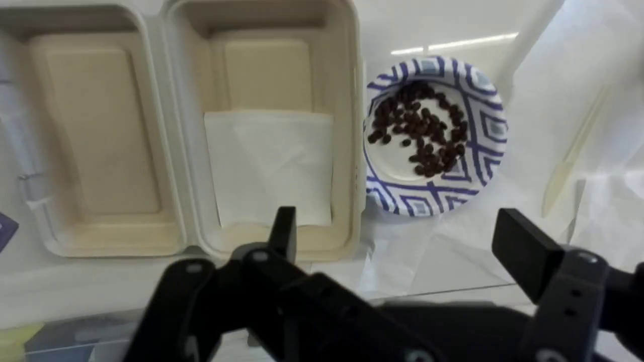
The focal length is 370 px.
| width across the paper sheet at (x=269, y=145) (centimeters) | 12 |
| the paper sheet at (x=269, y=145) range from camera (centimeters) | 35 |
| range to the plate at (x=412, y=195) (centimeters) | 37 |
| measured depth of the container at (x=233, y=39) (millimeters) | 327 |
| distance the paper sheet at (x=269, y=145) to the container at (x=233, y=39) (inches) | 4 |
